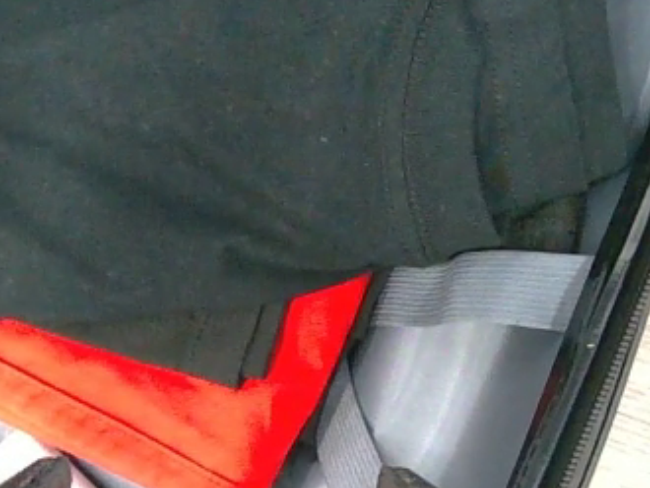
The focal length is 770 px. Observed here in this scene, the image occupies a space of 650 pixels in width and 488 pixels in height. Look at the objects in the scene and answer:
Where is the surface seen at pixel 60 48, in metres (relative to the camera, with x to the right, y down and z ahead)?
(-0.089, -0.066, 0.258)

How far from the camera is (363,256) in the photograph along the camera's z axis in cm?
25.6

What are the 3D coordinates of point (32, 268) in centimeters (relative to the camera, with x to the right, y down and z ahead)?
(-9.9, 0.8, 25.2)

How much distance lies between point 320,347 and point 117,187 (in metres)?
0.087

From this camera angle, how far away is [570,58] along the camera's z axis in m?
0.250

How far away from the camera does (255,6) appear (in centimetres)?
24.8

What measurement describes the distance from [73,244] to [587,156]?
6.43 inches

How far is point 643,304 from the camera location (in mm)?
205

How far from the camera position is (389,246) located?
0.255 meters

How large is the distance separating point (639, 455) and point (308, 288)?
0.170 meters

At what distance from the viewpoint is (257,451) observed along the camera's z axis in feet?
0.842

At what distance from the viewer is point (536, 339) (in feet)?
0.782

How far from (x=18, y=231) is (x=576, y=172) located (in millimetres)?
178

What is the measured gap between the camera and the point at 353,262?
0.841 feet

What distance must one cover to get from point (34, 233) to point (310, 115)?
0.329 ft

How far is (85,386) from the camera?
0.849 feet

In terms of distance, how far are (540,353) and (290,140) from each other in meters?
0.100

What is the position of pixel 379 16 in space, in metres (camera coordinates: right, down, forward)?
(0.015, -0.067, 0.242)
